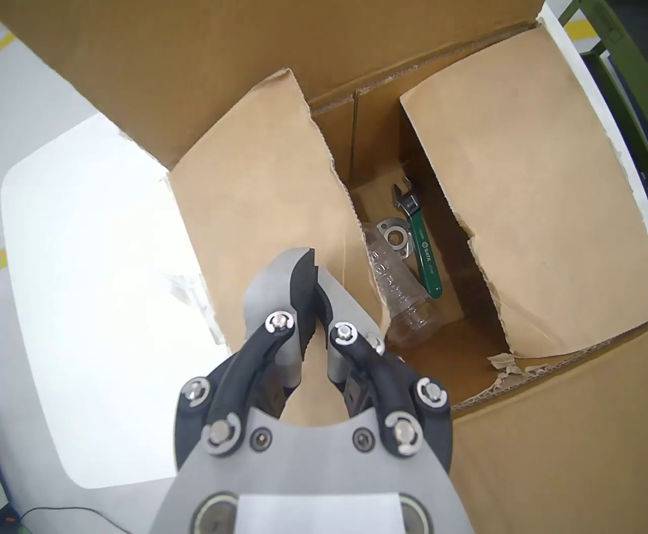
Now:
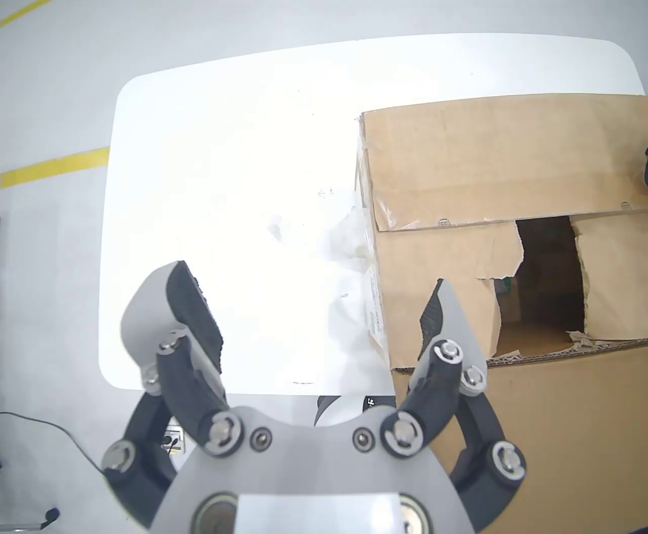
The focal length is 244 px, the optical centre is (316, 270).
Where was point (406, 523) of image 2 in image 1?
on the gripper
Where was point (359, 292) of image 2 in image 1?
hidden
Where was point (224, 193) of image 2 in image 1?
[119, 267]
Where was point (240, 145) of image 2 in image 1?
[121, 209]
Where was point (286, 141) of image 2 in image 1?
[165, 192]
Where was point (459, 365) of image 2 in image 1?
on the gripper
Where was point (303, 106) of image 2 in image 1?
hidden
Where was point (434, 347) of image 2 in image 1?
on the gripper
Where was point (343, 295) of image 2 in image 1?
hidden
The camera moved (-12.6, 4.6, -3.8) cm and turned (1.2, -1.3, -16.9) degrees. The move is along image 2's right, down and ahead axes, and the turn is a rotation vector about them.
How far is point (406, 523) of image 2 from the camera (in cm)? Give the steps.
Match in image 1: it moves with the camera, so can't triangulate
Depth by eye ≈ 4.8 cm
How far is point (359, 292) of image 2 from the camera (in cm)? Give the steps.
Match in image 1: hidden, so can't triangulate
Depth by eye ≈ 37.0 cm
